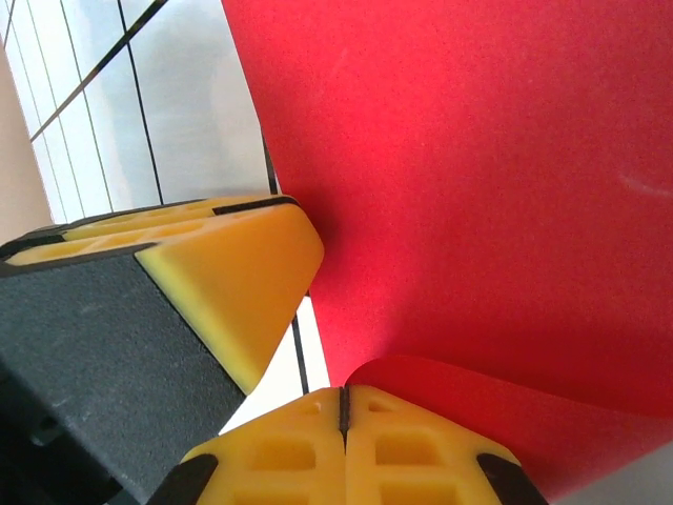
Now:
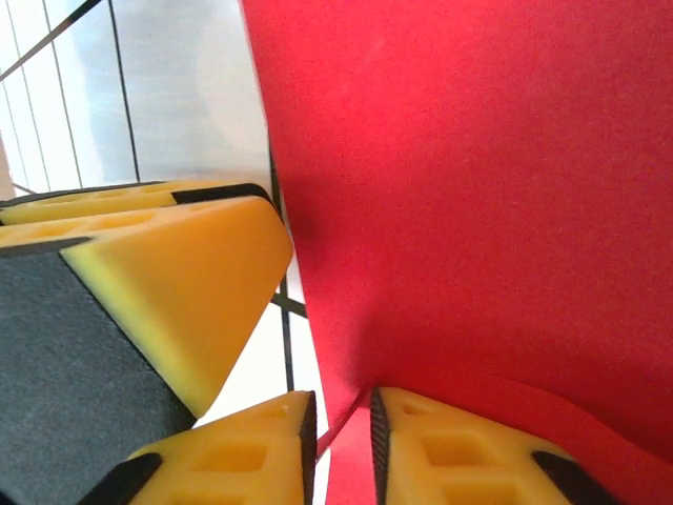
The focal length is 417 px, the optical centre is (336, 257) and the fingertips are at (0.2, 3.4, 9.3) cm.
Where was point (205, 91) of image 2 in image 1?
[215, 119]
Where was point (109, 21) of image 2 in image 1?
[130, 66]
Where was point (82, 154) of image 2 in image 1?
[113, 185]
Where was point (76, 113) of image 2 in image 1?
[106, 150]
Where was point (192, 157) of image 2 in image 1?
[209, 180]
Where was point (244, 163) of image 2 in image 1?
[252, 178]
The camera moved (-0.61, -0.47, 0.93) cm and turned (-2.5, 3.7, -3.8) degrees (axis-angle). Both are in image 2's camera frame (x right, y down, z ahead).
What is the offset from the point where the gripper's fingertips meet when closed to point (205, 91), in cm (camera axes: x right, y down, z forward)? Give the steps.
Match in image 1: (215, 119)
Lens distortion: small, but there's too little parallax to triangulate reliably
Estimated depth ≈ 12.2 cm
Right of the camera = (x - centre x) · depth / focal length = (205 - 336) · 12.2 / 417 = -3.8 cm
Down from the camera = (y - centre y) · depth / focal length = (91 - 257) · 12.2 / 417 = -4.9 cm
Offset = (right, down, depth) - fingertips = (-3.8, -4.9, 12.2) - (0.2, 3.4, 9.3) = (-4.0, -8.3, 2.9) cm
Between the fingers? no
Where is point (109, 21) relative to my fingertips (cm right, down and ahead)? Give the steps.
Match in image 1: (130, 66)
Lens distortion: small
Corrected for the turn = (130, 66) rotated by (2.5, -3.7, 3.8) degrees = (105, 21)
Disparity in x = 105 - 109 = -4 px, too small to triangulate
Estimated depth ≈ 16.2 cm
Right of the camera ≈ -8.9 cm
Down from the camera ≈ -9.3 cm
Offset = (right, down, depth) - fingertips = (-8.9, -9.3, 16.2) - (0.2, 3.4, 9.3) = (-9.1, -12.7, 6.9) cm
Between the fingers? no
